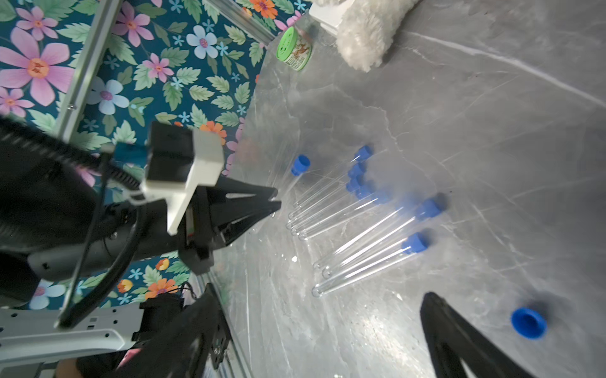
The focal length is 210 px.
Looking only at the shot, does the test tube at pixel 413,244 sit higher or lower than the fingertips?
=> higher
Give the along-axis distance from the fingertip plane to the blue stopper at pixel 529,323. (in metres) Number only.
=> 0.021
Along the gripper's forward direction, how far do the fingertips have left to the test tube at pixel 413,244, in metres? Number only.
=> 0.089
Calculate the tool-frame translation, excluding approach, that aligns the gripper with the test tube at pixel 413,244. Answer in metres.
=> right 0.090; down 0.045
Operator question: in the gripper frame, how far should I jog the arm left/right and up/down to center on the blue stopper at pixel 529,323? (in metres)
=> right 0.135; down 0.045
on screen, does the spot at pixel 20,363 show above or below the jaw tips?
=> below
